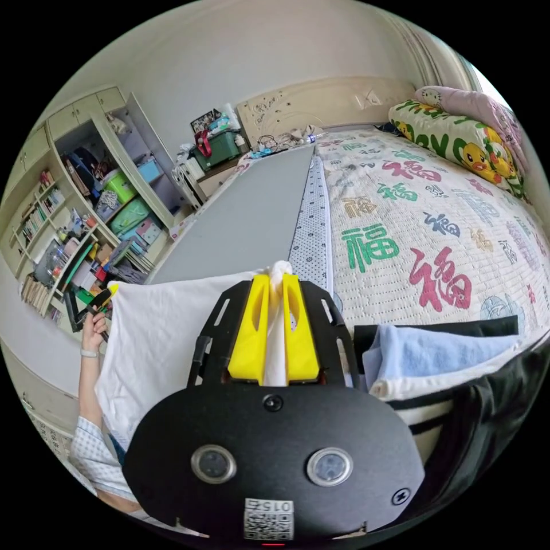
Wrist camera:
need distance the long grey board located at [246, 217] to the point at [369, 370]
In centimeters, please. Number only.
44.9
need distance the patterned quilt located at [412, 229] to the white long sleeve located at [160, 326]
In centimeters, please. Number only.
53.7
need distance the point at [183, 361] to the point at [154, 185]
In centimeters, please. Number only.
281.6
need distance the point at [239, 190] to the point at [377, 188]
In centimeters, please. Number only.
57.3
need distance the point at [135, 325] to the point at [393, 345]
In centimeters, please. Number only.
51.1
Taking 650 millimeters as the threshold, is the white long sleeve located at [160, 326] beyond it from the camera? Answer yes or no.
no
